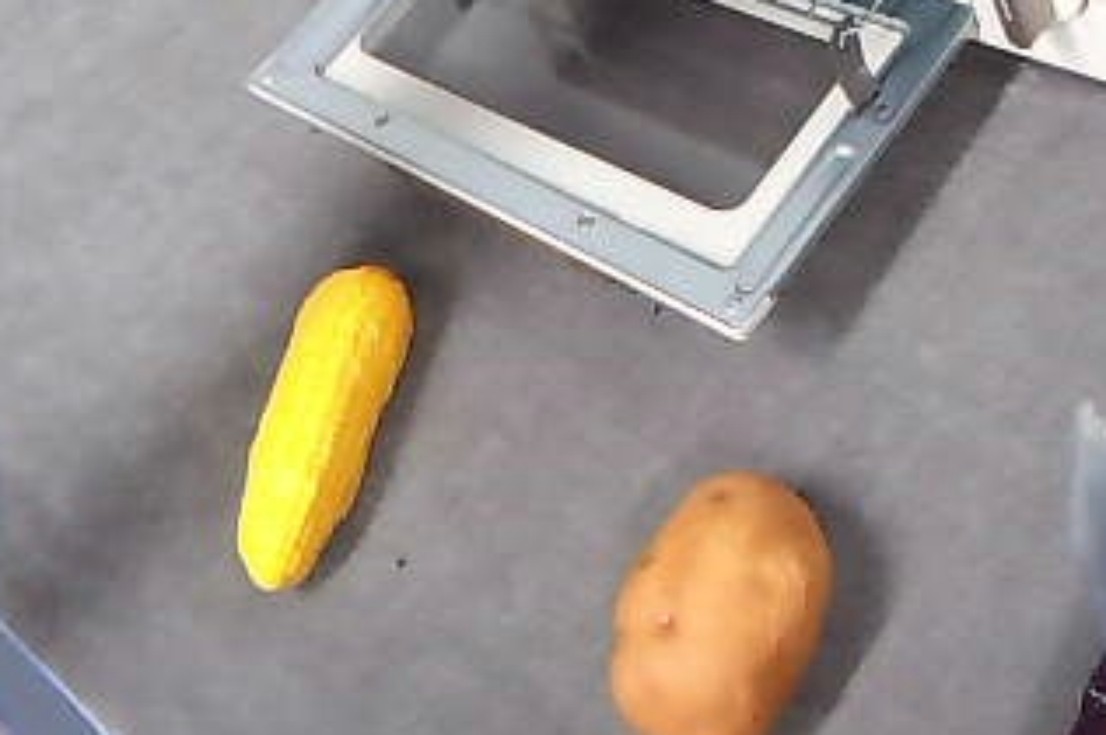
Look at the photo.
The corn cob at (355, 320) lies, in relation to the potato, on the left side of it in the image.
Sliding the potato over to the corn cob would move it in the image in this vertical direction: up.
